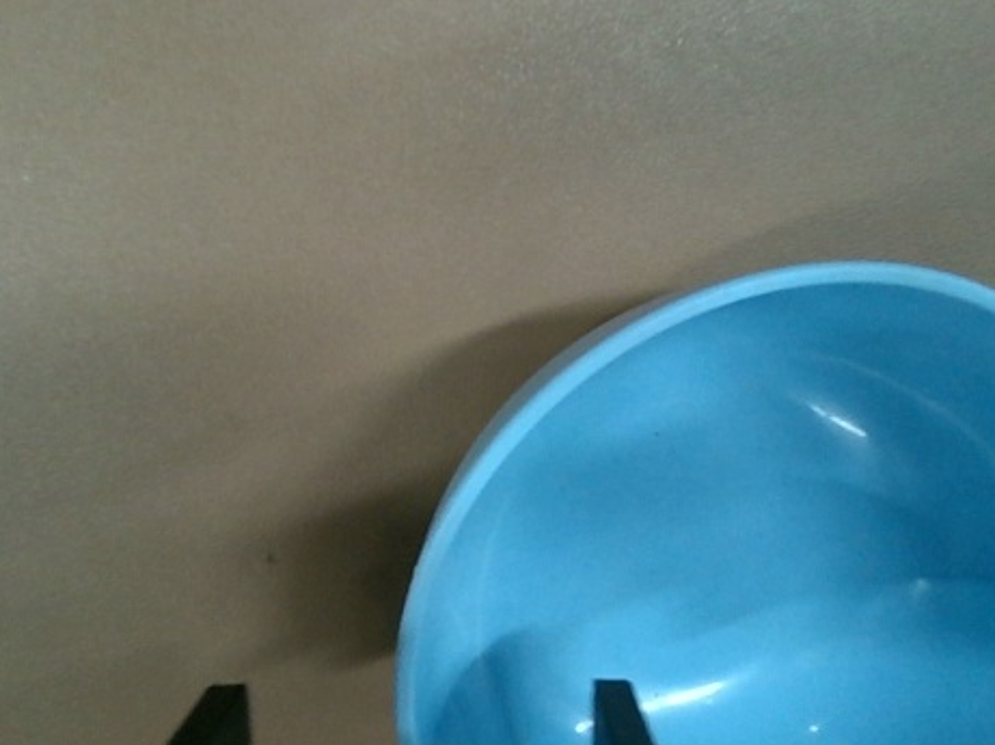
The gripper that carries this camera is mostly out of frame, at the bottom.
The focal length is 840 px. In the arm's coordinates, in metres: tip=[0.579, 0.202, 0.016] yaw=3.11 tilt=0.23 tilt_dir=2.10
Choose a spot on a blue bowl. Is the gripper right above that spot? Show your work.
Blue bowl: at (825, 502)
Where the gripper would land: (422, 718)
Offset right in the picture ≈ 0.089 m
Offset up in the picture ≈ 0.034 m
Picture right, in the arm's axes = (cos(yaw), sin(yaw)) = (cos(3.11), sin(3.11)) = (-1.000, 0.032)
Picture up, in the arm's axes = (-sin(yaw), cos(yaw)) = (-0.032, -1.000)
Move = offset right * picture right + offset up * picture up = 0.089 * (-1.000, 0.032) + 0.034 * (-0.032, -1.000) = (-0.090, -0.031) m
New position = tip + move = (0.579, 0.202) + (-0.090, -0.031) = (0.489, 0.171) m
Distance to move = sqrt((-0.090)^2 + (-0.031)^2) = 0.095 m
Lined up (within 0.02 m)? 0.095 >= 0.02, so no
